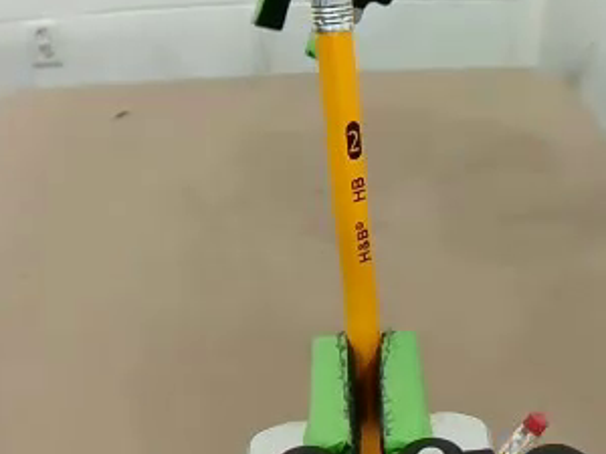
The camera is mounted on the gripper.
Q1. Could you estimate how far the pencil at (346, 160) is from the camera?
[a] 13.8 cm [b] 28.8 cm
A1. [a]

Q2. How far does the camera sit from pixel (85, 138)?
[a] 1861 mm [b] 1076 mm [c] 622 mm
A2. [c]

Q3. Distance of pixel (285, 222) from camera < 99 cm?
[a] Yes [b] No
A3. [a]

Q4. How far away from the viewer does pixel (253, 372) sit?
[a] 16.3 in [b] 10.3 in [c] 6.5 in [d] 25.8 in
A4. [a]

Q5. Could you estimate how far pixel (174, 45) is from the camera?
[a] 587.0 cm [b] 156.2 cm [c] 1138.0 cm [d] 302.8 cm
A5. [b]

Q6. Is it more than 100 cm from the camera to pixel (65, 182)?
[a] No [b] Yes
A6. [a]

